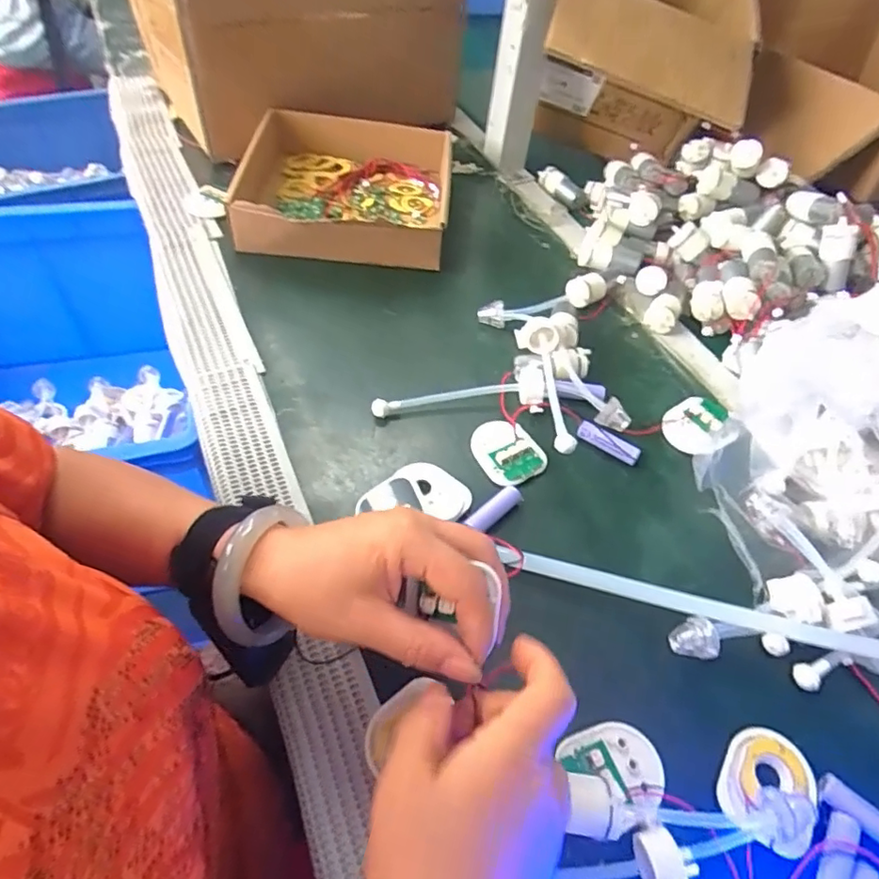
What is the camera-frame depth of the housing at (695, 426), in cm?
48.1
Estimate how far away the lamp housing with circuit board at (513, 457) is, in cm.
45.3
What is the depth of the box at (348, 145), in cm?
62.8
